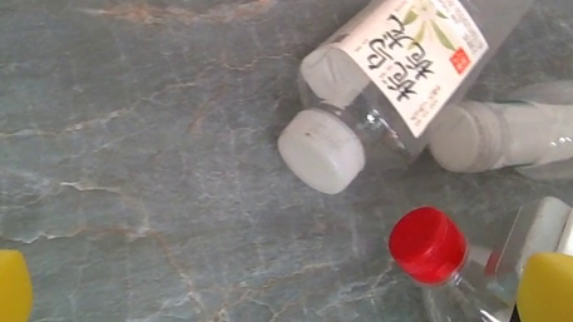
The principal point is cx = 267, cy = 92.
Estimate the labelled bottle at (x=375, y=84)'s position minus the fingertip point, component-wise along the camera axes x right, y down, z forward, in inches.

[2.0, -1.5, 5.5]

